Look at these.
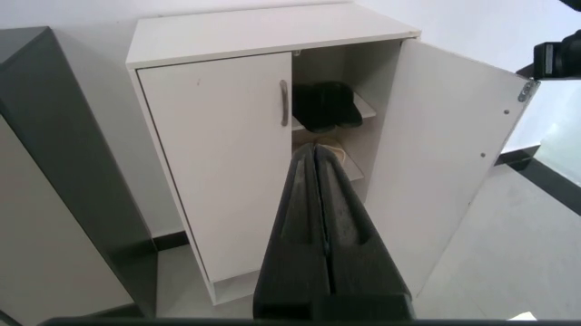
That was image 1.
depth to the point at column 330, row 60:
31.4 in.
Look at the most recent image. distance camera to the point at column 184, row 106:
19.6 in.
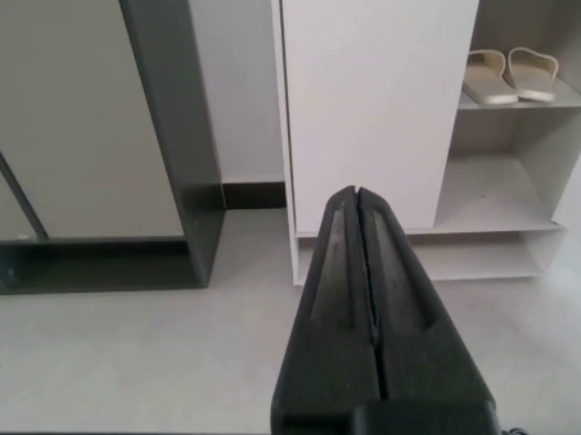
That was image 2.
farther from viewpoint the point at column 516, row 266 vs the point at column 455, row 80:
The point at column 516, row 266.
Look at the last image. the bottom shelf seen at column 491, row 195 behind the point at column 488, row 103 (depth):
6.0 in.
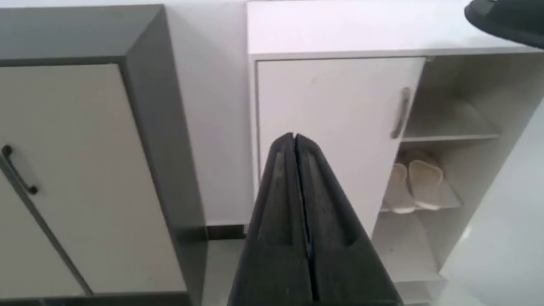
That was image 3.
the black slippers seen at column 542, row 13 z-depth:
13.5 in.
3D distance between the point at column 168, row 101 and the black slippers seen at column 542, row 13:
23.2 in.
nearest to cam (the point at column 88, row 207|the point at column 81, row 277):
The point at column 88, row 207.
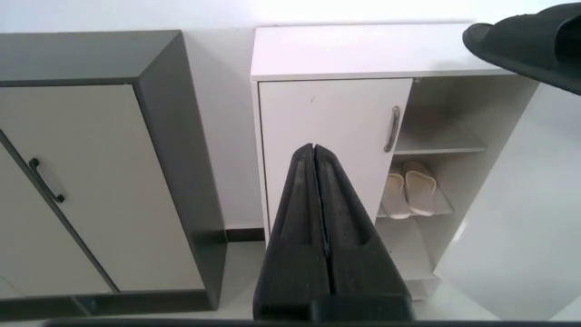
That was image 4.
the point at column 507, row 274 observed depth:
27.0 in.
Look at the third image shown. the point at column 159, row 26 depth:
24.4 in.
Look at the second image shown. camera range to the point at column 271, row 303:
31.2 in.
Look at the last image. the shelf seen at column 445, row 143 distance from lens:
25.9 in.
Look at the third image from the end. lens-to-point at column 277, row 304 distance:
31.2 in.
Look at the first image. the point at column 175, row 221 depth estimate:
39.1 in.
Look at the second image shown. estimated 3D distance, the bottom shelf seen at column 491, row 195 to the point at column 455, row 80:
12.1 in.
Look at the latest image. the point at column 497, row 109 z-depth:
23.3 in.
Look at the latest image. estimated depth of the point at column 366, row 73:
17.9 in.
